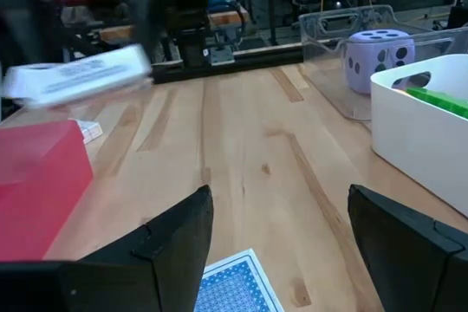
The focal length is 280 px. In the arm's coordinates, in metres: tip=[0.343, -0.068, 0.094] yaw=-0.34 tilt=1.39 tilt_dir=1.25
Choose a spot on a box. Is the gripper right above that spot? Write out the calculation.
Box: pixel (75, 74)
Where the gripper would land: below the image
Gap right in the image ≈ -0.111 m
Gap up in the image ≈ 0.078 m
Image right, in the arm's axes = (cos(yaw), sin(yaw)) = (cos(-0.34), sin(-0.34)) = (0.943, -0.333)
Image up, in the arm's axes = (-sin(yaw), cos(yaw)) = (0.333, 0.943)
Move = gap right · image right + gap up · image up = -0.111 · (0.943, -0.333) + 0.078 · (0.333, 0.943) = (-0.079, 0.111) m
Goal = tip + move = (0.343, -0.068) + (-0.079, 0.111) = (0.264, 0.043) m
Length of the move = √((-0.079)² + 0.111²) = 0.136 m
Lined up (within 0.02 m)? 0.136 ≥ 0.02, so no
